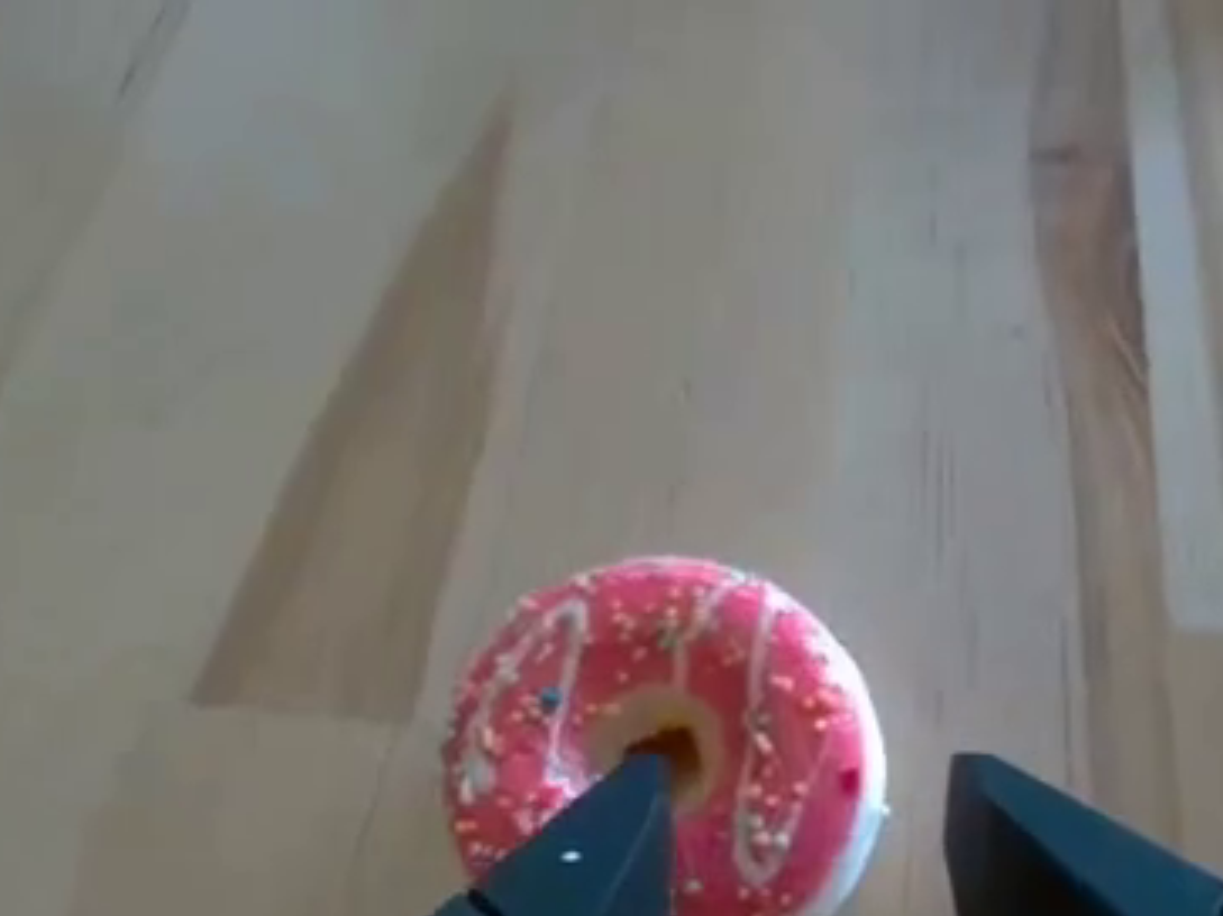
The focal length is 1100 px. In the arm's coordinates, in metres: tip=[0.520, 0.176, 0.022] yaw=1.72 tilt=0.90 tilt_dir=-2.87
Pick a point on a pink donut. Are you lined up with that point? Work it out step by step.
Pink donut: at (662, 655)
Where the gripper would land if lowered vertically: (829, 798)
Offset right in the picture ≈ -0.018 m
Offset up in the picture ≈ 0.017 m
Picture right, in the arm's axes = (cos(yaw), sin(yaw)) = (cos(1.72), sin(1.72)) = (-0.149, 0.989)
Picture up, in the arm's axes = (-sin(yaw), cos(yaw)) = (-0.989, -0.149)
Move = offset right · picture right + offset up · picture up = -0.018 · (-0.149, 0.989) + 0.017 · (-0.989, -0.149) = (-0.014, -0.020) m
Goal = tip + move = (0.520, 0.176) + (-0.014, -0.020) = (0.506, 0.156) m
Length of the move = √((-0.014)² + (-0.020)²) = 0.024 m
Lined up (within 0.02 m)? 0.024 ≥ 0.02, so no
